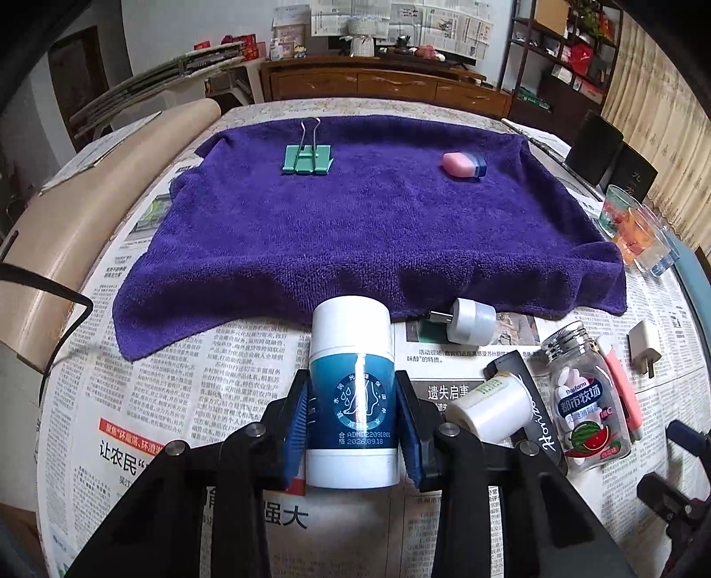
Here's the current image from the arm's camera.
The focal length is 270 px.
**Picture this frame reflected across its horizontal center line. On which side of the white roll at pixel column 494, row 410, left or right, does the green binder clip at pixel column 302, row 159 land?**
left

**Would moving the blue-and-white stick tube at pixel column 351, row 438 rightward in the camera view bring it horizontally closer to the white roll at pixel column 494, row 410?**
yes

